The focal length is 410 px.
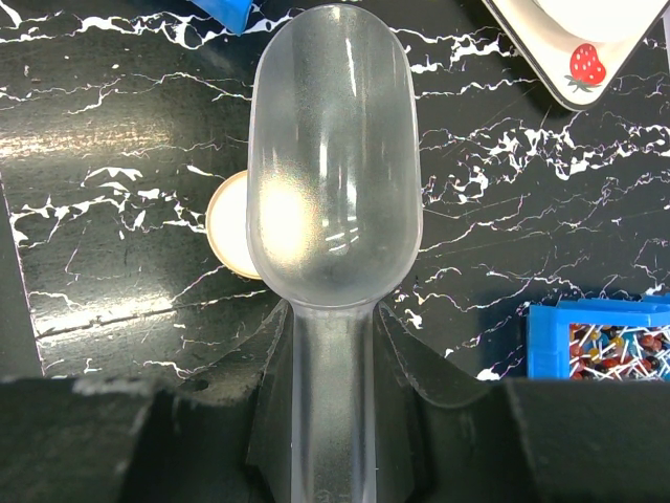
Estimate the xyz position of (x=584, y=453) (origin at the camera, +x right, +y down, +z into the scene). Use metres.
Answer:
(0.018, 0.015, 0.030)

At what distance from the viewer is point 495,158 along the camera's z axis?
409 millimetres

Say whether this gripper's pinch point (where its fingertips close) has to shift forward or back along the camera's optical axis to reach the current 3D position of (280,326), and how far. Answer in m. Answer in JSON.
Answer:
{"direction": "back", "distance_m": 0.034}

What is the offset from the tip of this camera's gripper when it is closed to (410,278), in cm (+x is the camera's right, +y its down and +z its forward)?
(6.7, 0.1, 22.4)

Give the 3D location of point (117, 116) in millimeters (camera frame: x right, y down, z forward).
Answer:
(-159, -100, 292)

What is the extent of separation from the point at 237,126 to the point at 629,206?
1.482 ft

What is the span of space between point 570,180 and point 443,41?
204mm

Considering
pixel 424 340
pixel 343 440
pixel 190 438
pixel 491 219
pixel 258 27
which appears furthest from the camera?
pixel 491 219

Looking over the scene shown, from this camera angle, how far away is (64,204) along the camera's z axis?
0.280 metres

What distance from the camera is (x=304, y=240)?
13.6 cm

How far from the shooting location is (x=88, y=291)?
285mm

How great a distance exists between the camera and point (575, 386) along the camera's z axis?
0.111 ft

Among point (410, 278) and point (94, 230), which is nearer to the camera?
point (94, 230)

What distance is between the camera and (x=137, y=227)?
296mm

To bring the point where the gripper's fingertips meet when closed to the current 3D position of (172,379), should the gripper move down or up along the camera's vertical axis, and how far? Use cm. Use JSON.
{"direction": "down", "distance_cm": 7.3}

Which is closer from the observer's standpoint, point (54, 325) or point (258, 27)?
point (54, 325)

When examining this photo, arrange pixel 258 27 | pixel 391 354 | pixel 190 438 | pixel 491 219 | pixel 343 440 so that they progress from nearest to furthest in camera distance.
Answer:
pixel 190 438
pixel 391 354
pixel 343 440
pixel 258 27
pixel 491 219

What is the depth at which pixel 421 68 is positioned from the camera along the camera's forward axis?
1.246 ft

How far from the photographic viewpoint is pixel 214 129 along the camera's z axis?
1.033ft

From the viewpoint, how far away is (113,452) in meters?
0.032

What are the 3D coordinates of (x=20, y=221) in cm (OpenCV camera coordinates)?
(-21.3, -2.3, 27.1)

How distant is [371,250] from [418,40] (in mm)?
320

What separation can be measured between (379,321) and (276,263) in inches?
1.55

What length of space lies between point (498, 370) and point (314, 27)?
0.366 metres

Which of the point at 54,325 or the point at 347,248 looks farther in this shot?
the point at 54,325

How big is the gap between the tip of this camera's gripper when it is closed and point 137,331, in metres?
0.208

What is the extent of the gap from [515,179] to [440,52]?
14.6 cm
